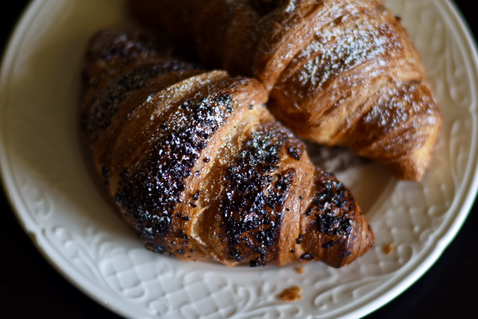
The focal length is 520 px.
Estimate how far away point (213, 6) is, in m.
0.242
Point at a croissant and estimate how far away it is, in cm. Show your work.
Pixel: (208, 163)
Edge pixels: (84, 72), (349, 261)
Span in pixels = sqrt((349 - 84)^2 + (261 - 72)^2) = 325 px
Actual span: about 13.0 cm
Distance = focal length * actual span / span in pixels = 520 * 13.0 / 325 = 20.8 cm
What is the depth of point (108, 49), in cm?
24.4
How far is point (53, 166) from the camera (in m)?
0.244
